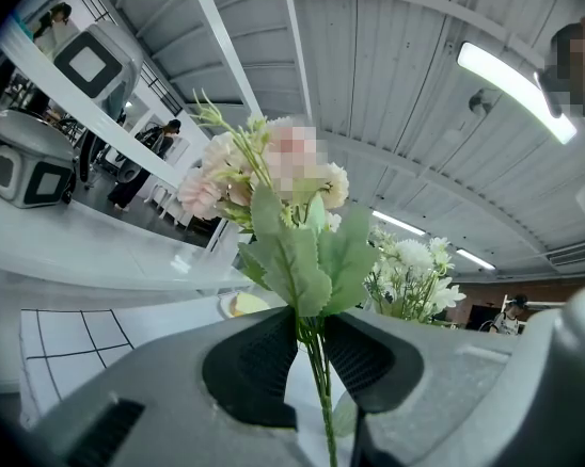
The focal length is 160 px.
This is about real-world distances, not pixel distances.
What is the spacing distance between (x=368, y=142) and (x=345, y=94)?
2.619 feet

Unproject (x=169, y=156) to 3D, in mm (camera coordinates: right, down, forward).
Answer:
(-3005, -1802, 3190)

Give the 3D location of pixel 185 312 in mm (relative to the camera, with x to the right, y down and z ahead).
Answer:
(-232, 170, 300)

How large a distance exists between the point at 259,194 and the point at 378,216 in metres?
3.508

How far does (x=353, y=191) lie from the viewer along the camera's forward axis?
3475 millimetres

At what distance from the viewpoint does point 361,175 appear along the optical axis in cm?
281.7

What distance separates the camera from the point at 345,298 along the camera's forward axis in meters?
0.084

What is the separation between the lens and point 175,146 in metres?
3.262

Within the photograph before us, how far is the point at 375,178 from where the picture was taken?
8.757 feet

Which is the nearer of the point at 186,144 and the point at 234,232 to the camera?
the point at 234,232

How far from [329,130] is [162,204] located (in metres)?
3.837

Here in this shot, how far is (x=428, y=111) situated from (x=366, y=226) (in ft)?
7.075

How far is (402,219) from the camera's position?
3.382 m

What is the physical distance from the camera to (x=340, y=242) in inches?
3.24

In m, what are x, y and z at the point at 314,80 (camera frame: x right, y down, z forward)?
(0.217, -1.874, 1.489)

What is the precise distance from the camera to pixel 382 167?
7.563 ft

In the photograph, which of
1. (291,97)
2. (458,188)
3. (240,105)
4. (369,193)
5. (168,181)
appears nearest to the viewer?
(168,181)

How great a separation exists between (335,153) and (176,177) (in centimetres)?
273.4

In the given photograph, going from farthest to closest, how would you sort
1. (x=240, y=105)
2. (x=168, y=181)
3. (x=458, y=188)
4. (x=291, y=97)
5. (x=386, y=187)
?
(x=386, y=187) → (x=458, y=188) → (x=291, y=97) → (x=240, y=105) → (x=168, y=181)

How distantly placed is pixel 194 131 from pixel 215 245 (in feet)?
12.884

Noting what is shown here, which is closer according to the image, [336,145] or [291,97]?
[291,97]

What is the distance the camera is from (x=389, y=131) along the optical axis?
165.8cm

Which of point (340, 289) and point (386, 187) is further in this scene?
point (386, 187)
